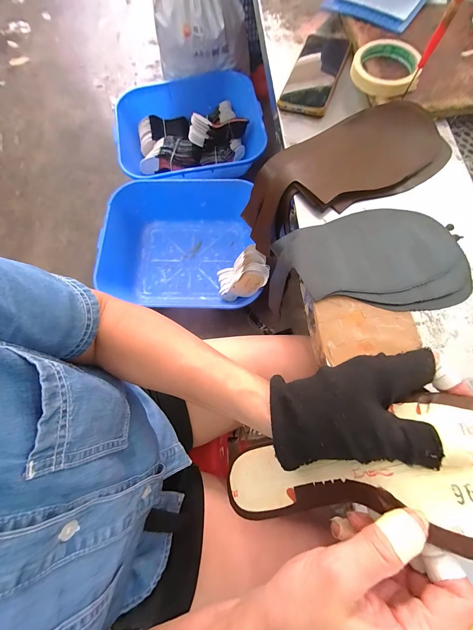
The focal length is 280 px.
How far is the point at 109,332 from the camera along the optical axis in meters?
0.24

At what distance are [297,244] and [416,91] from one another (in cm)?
28.7

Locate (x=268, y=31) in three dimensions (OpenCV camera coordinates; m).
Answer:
(0.055, -0.493, 0.478)

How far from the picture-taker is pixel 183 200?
3.724ft

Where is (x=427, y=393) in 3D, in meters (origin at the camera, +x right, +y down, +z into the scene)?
(0.129, 0.053, 0.186)

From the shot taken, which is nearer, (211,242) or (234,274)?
(234,274)

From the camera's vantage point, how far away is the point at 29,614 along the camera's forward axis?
0.14 meters

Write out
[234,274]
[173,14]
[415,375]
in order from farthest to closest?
[173,14]
[234,274]
[415,375]

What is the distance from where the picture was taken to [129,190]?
3.621ft

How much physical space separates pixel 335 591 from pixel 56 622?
0.15 metres

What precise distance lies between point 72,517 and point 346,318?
0.30 meters

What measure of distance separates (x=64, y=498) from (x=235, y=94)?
152.6 centimetres

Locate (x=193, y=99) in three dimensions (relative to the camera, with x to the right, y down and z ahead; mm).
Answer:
(-190, -961, 1225)

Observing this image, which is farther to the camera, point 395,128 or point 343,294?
point 395,128

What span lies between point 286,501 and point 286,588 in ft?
0.22

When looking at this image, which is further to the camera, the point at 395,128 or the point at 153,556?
the point at 395,128

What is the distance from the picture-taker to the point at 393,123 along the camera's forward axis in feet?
1.24

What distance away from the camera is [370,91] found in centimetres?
39.9

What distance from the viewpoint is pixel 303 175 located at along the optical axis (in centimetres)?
36.8

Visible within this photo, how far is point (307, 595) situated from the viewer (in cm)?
14.2

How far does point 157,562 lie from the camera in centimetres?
30.7

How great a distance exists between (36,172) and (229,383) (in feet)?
5.49

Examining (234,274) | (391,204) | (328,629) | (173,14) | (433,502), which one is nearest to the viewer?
(328,629)
